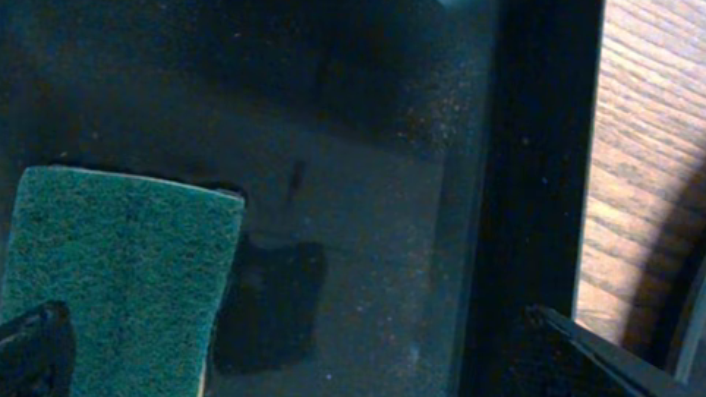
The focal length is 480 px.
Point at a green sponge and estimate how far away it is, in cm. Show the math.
Location: (125, 239)
Opposite edges: (4, 284), (214, 316)
Apparent size = √((214 − 4)² + (316 − 284)²) = 212 px
True size ≈ 5.3 cm
Distance = focal length × true size ÷ apparent size = 480 × 5.3 ÷ 212 = 12.0 cm
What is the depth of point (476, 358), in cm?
16.4
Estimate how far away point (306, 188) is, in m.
0.161
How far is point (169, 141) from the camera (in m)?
0.151
